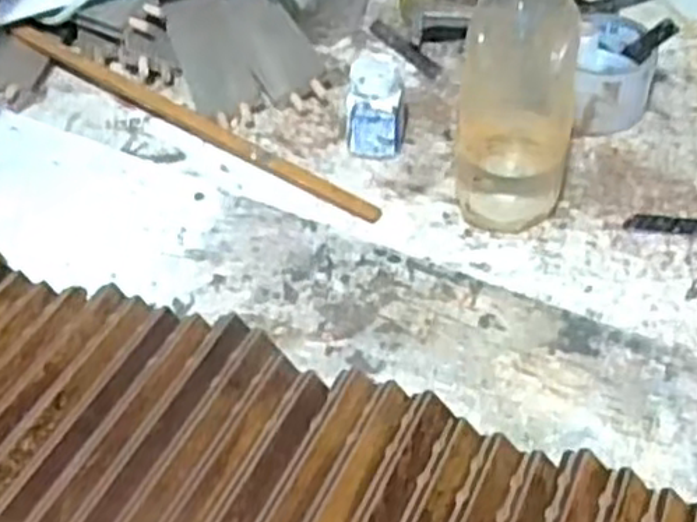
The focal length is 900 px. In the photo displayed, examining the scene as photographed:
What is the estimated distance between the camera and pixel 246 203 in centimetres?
65.6

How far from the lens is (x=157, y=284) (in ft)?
1.965

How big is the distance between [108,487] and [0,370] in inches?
4.18

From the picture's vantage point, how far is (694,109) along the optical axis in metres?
0.752

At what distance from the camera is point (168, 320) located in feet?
1.703

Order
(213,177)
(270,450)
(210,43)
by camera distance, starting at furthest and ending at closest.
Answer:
(210,43), (213,177), (270,450)

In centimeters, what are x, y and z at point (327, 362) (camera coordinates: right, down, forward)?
(-1.3, 6.2, 54.5)

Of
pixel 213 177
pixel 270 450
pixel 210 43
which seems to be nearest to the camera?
pixel 270 450

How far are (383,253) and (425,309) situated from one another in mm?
57

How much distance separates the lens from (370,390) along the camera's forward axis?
47.8cm

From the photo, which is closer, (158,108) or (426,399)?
(426,399)

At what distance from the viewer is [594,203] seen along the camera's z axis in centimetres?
67.1

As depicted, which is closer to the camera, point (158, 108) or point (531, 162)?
point (531, 162)

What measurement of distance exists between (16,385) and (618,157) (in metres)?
0.475

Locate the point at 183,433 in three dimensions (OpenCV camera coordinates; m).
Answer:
(-0.086, 0.090, 0.465)

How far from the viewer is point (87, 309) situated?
1.716 ft

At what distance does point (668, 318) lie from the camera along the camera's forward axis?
584mm

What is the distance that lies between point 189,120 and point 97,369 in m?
0.285

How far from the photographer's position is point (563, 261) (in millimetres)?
625

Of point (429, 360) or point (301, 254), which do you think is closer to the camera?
point (429, 360)

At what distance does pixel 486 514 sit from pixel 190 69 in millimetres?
487

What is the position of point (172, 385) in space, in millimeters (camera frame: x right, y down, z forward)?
(-96, 68, 485)

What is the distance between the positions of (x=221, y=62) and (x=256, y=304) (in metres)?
0.265
